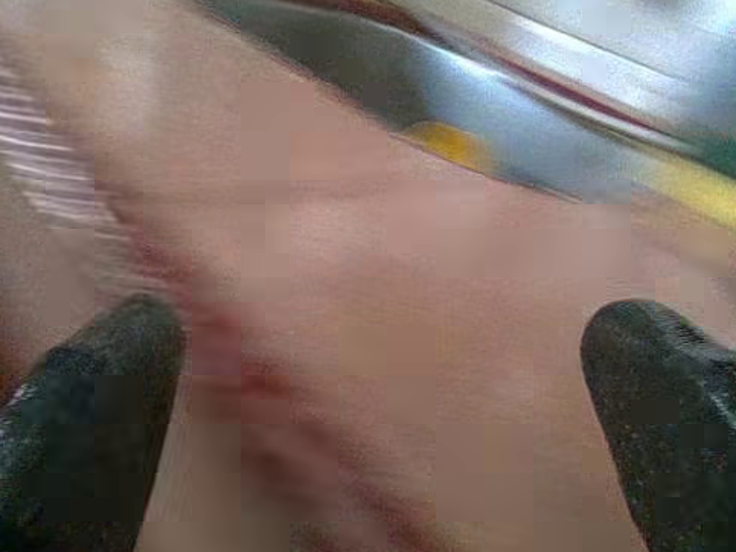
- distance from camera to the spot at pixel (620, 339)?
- 93 mm
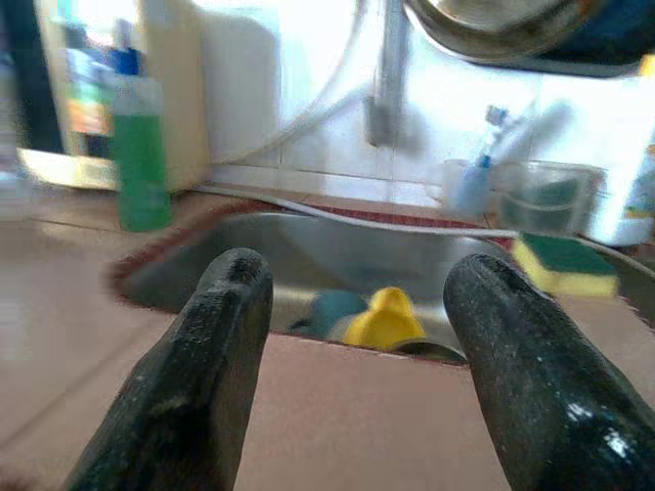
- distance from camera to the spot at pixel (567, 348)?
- 65 mm
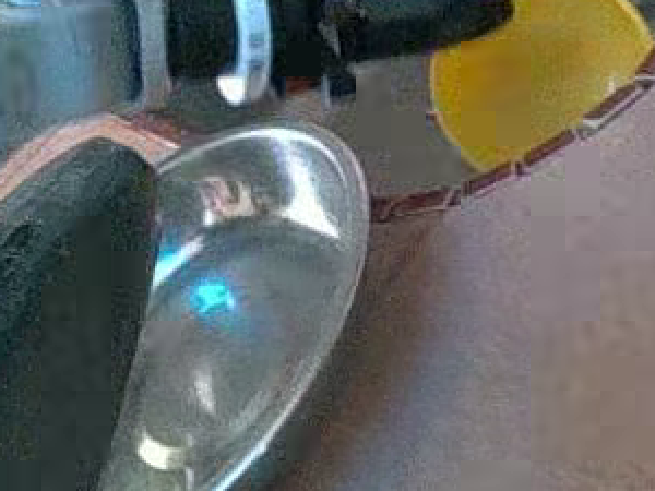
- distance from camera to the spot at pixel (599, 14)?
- 391 mm
